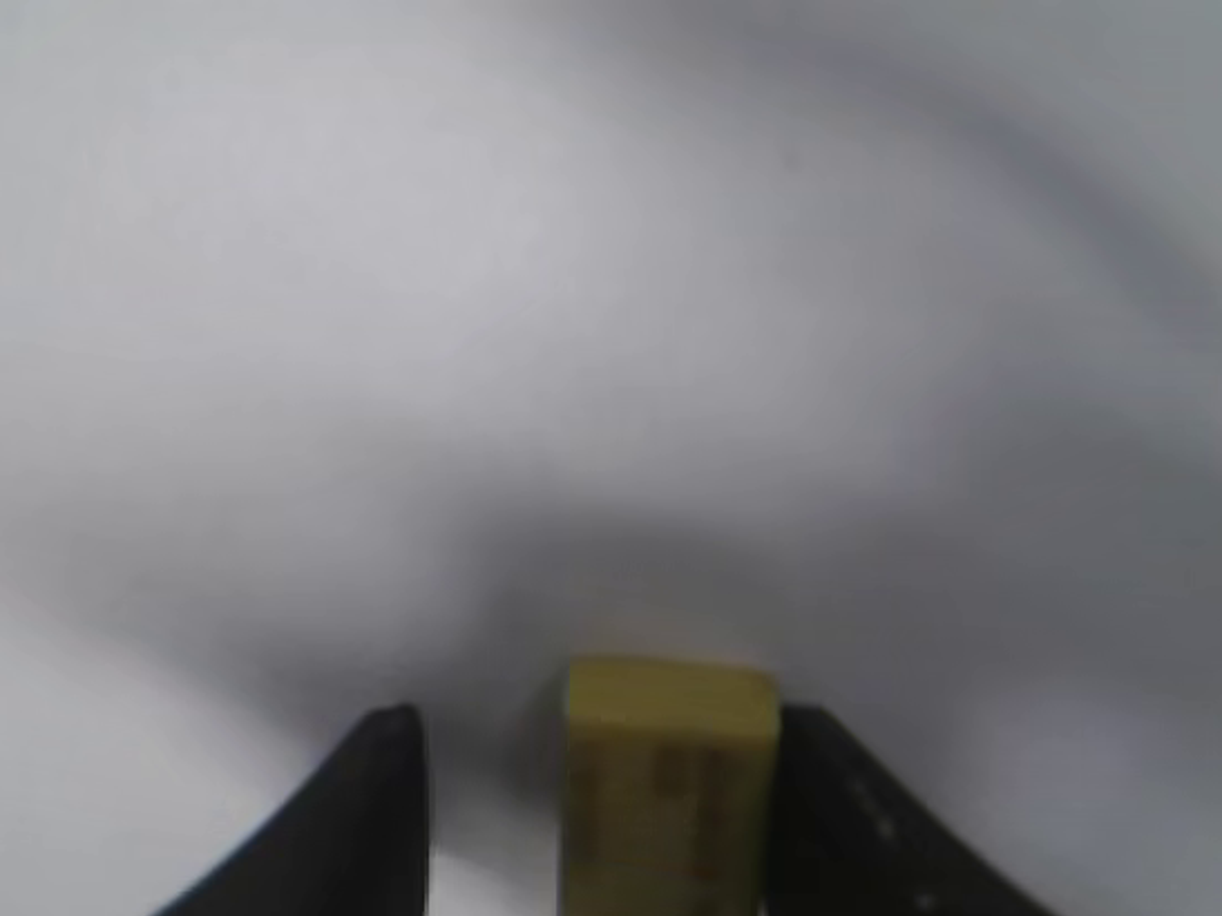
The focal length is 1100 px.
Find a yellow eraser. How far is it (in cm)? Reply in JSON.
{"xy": [671, 742], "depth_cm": 10.6}
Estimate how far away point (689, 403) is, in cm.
10.7
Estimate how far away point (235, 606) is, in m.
0.120
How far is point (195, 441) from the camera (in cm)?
11.3
